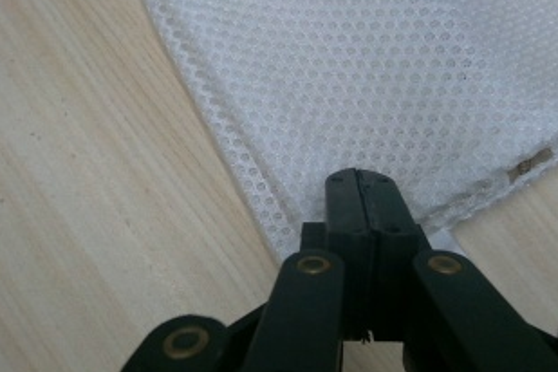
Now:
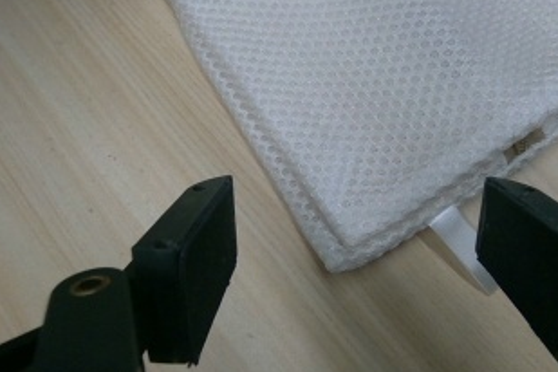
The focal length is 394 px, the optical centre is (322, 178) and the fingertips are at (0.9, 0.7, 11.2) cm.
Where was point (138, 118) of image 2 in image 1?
[74, 90]
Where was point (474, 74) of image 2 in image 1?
[482, 79]
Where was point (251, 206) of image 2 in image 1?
[208, 210]
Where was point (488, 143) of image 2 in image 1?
[492, 160]
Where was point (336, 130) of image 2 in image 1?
[320, 130]
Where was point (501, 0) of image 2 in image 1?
out of view
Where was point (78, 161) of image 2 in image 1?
out of view
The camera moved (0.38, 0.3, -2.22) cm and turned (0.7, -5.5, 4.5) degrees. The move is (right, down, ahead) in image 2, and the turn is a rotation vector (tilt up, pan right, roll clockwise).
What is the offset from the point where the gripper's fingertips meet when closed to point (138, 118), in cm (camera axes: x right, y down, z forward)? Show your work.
Match in image 1: (74, 90)
Lens distortion: small
Corrected for the turn = (74, 90) rotated by (-0.7, 5.5, -4.5) degrees = (119, 117)
Disparity in x = 119 - 138 = -19 px
Pixels from centre = 119 - 322 = -203 px
Depth = (focal length * move right - pixels from centre * move ahead) / disparity = (394 * 0.38 - (-203) * (-2.22)) / (-19) = (149.72 - 450.66) / (-19) = -300.94 / (-19) = 15.8 cm
Right of the camera = (x - centre x) * depth / focal length = (138 - 322) * 15.8 / 394 = -7.4 cm
Down from the camera = (y - centre y) * depth / focal length = (118 - 178) * 15.8 / 394 = -2.4 cm
Offset = (right, down, depth) - fingertips = (-7.4, -2.4, 15.8) - (0.9, 0.7, 11.2) = (-8.3, -3.1, 4.6) cm
If I closed now, would that point be between the fingertips? no
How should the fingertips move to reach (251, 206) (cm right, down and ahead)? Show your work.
Match in image 1: (208, 210)
Lens distortion: small
Corrected for the turn = (208, 210) rotated by (-0.7, 5.5, -4.5) degrees = (251, 221)
Disparity in y = 221 - 206 = 15 px
Pixels from centre = 221 - 178 = 43 px
Depth = (focal length * move down - pixels from centre * move ahead) / disparity = (394 * 0.3 - 43 * (-2.22)) / 15 = (118.2 - (-95.46)) / 15 = 213.66 / 15 = 14.2 cm
Right of the camera = (x - centre x) * depth / focal length = (251 - 322) * 14.2 / 394 = -2.6 cm
Down from the camera = (y - centre y) * depth / focal length = (206 - 178) * 14.2 / 394 = 1.0 cm
Offset = (right, down, depth) - fingertips = (-2.6, 1.0, 14.2) - (0.9, 0.7, 11.2) = (-3.5, 0.3, 3.0) cm
If I closed now, would that point be between the fingertips? no
